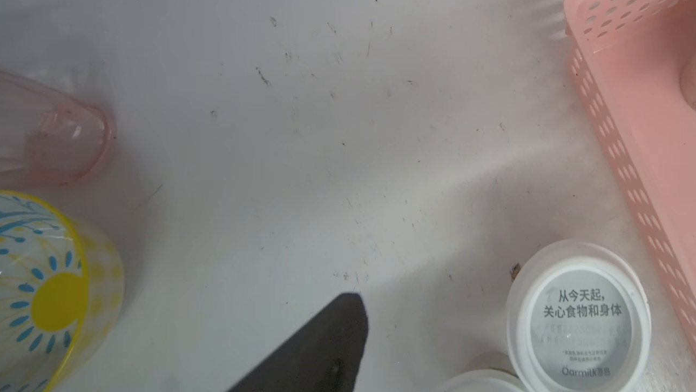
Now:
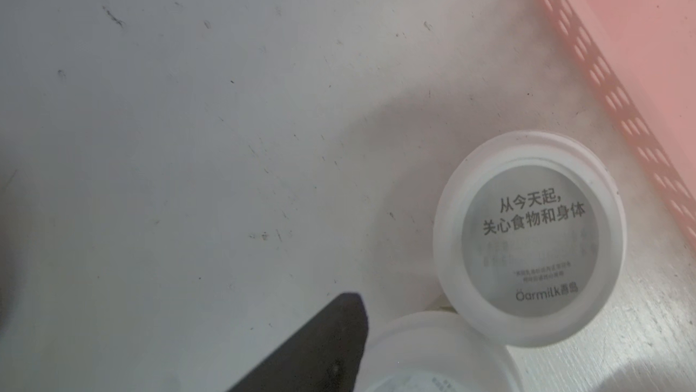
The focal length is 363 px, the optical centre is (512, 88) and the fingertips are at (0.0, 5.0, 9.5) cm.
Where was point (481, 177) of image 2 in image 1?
[549, 274]
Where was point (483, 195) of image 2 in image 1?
[549, 287]
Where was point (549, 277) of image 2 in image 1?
[589, 360]
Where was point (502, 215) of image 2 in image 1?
[559, 304]
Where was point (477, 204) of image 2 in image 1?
[544, 293]
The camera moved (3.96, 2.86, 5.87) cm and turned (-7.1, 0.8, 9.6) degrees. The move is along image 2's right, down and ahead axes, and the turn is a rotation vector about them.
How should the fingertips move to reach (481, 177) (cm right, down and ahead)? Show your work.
In image 1: (549, 274)
Lens distortion: small
Without the rotation = (549, 274) rotated by (7.1, -0.8, -9.6) degrees = (567, 213)
Shift in x = 567 - 481 = 86 px
Pixels from centre = 567 - 512 = 55 px
Depth = (focal length × move right - pixels from centre × move ahead) / shift = (363 × 3.96 - 55 × 5.87) / 86 = (1437.48 - 322.85) / 86 = 1114.63 / 86 = 13.0 cm
Right of the camera ≈ -1.1 cm
Down from the camera ≈ 3.0 cm
Offset = (right, down, depth) - fingertips = (-1.1, 3.0, 13.0) - (0.0, 5.0, 9.5) = (-1.1, -2.0, 3.5) cm
Would the fingertips close on that exact spot? no
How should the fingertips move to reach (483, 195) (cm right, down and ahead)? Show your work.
In image 1: (549, 287)
Lens distortion: small
Without the rotation = (549, 287) rotated by (7.1, -0.8, -9.6) degrees = (569, 224)
Shift in x = 569 - 483 = 86 px
Pixels from centre = 569 - 512 = 57 px
Depth = (focal length × move right - pixels from centre × move ahead) / shift = (363 × 3.96 - 57 × 5.87) / 86 = (1437.48 - 334.59) / 86 = 1102.89 / 86 = 12.8 cm
Right of the camera ≈ -1.0 cm
Down from the camera ≈ 3.5 cm
Offset = (right, down, depth) - fingertips = (-1.0, 3.5, 12.8) - (0.0, 5.0, 9.5) = (-1.0, -1.5, 3.3) cm
Would the fingertips close on that exact spot? no
